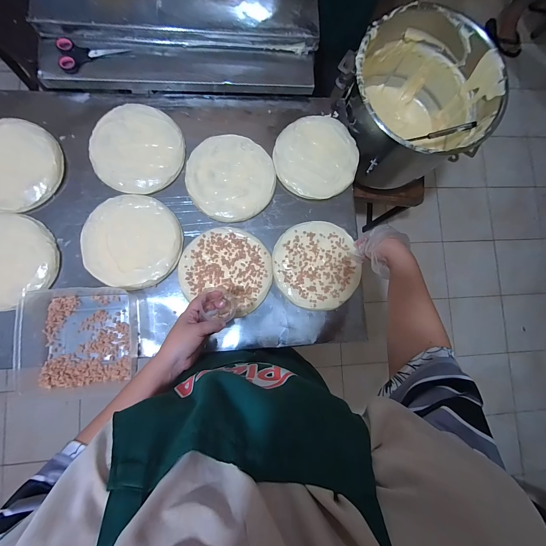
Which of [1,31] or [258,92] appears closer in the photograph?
[258,92]

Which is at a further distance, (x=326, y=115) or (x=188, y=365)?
(x=326, y=115)

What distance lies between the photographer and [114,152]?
58.4 centimetres

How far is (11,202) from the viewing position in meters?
0.551

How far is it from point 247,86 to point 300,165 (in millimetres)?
222

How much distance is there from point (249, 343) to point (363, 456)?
38.0cm

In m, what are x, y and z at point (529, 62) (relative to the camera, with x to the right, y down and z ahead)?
(1.512, -1.242, 1.563)

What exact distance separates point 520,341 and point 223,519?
180.4 centimetres

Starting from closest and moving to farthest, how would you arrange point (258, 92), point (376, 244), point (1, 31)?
1. point (376, 244)
2. point (258, 92)
3. point (1, 31)

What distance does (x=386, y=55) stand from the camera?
71.8cm

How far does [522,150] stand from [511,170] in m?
0.110

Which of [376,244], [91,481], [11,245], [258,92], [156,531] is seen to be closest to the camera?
[156,531]

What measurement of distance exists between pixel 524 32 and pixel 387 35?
1.669 metres

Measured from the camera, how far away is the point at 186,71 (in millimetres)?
588

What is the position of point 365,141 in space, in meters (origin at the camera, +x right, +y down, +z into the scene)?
(0.239, -0.340, 0.688)

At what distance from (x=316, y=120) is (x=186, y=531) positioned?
721 mm

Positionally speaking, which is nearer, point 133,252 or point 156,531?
point 156,531

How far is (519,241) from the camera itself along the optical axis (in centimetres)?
138.9

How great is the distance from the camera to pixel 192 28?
0.572m

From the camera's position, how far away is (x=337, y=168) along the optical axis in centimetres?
60.8

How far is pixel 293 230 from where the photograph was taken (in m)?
0.605

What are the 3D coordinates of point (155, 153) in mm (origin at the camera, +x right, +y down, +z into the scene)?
(-266, -271, 601)

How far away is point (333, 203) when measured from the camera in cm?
63.4
